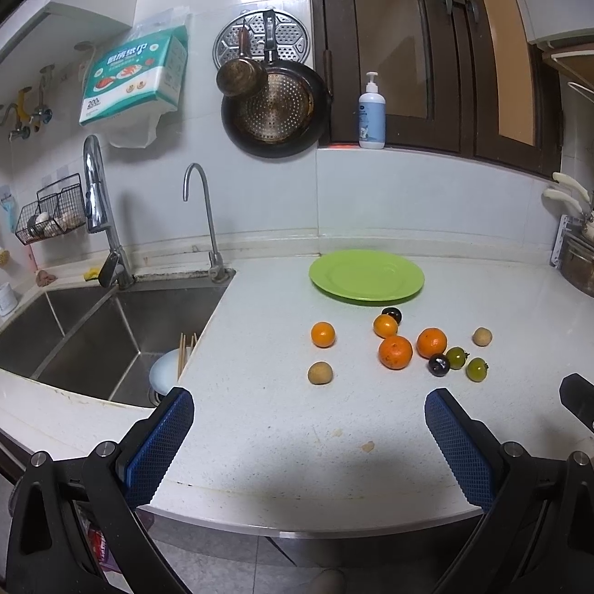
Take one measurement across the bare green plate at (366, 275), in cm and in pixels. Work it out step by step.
True size ≈ 21.8 cm
Edge pixels: (308, 271), (424, 282)
Apparent size = √((424 - 308)² + (282 - 271)²) = 117 px
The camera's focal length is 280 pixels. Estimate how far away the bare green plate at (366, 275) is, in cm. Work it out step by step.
Depth = focal length × true size / apparent size = 280 × 21.8 / 117 = 52.2 cm
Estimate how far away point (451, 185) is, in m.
0.55
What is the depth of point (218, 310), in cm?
46.4
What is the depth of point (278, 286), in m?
0.53
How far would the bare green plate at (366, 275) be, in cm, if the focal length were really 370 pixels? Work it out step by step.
Depth = focal length × true size / apparent size = 370 × 21.8 / 117 = 68.9 cm
